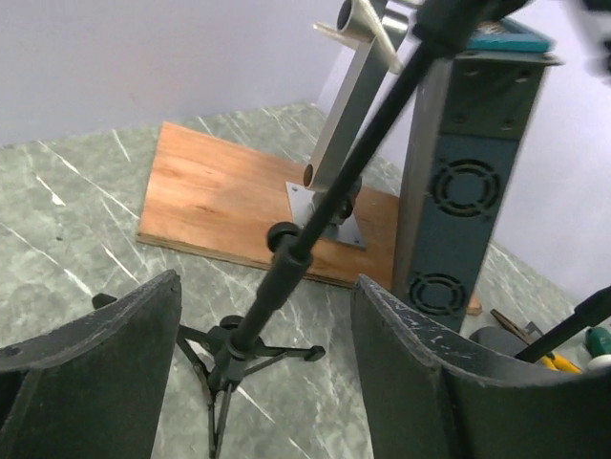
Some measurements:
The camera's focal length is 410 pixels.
1. Need depth of the spot at pixel <442, 51> from the camera. Use mm. A rough figure will do.
Approximately 153 mm.
2. The spot at pixel <204, 314> and the spot at pixel <288, 37>: which of them is farther from the lens?
Looks like the spot at pixel <288, 37>.
3. Which is the more distant of the spot at pixel <20, 301> and the spot at pixel <498, 135>?
The spot at pixel <20, 301>, it's more distant.
4. How far apart are the spot at pixel <204, 314> and the spot at pixel <354, 397> in real space, point to point, in mm? A rough figure will do.
Best guess: 152 mm.
5. Would the spot at pixel <523, 316> be farther from the viewpoint than the spot at pixel <354, 397>? Write 1 for yes and 0 for no.
1
